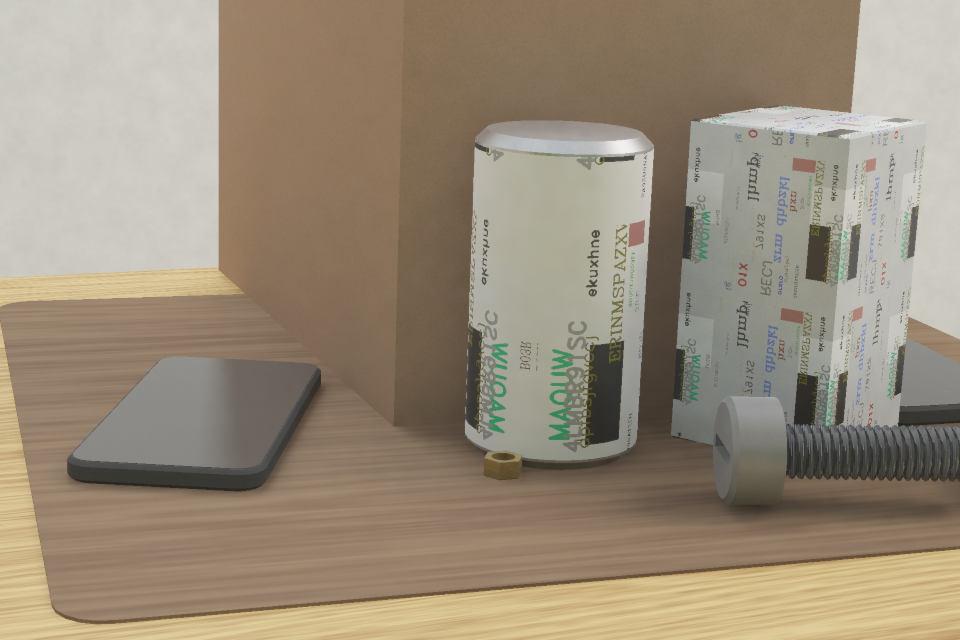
the phone near [199, 425] depth: 65.4 cm
the surface at [723, 247] camera range: 66.0 cm
lens-to-surface at [857, 463] distance: 60.8 cm
3D distance between the phone near [199, 425] and the box near [797, 265]: 23.1 cm
the box near [797, 265] distance from lens: 64.3 cm
range the can near [557, 291] to the surface at [587, 274]: 1.2 cm
distance camera to the bolt near [784, 450]: 59.4 cm
depth to the can near [557, 291]: 62.4 cm
